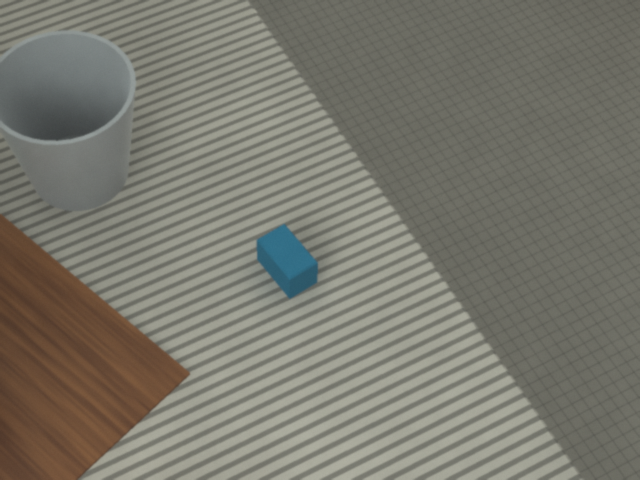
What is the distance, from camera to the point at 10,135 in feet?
2.43

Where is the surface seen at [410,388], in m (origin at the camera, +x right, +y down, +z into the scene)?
(0.054, 0.089, 0.748)

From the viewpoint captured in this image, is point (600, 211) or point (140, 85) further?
point (600, 211)

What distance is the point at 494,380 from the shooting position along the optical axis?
29.61 inches

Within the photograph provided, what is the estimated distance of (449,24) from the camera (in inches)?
83.21

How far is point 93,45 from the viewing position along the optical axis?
30.98 inches

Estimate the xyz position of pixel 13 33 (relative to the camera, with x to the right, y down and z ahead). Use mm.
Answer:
(-221, -149, 901)

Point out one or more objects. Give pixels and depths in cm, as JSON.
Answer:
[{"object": "block", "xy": [287, 261], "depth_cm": 76.7}]

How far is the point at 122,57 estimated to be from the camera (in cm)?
77.4

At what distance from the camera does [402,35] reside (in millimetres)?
2097

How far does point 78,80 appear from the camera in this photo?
81.1 cm

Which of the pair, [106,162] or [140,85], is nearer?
[106,162]

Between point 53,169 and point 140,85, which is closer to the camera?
point 53,169

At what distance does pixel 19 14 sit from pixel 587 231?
116.3cm

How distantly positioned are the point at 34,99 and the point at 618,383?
3.759ft

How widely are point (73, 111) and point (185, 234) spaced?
0.12 m

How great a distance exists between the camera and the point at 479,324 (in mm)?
1788

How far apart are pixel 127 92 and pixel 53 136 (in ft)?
0.27
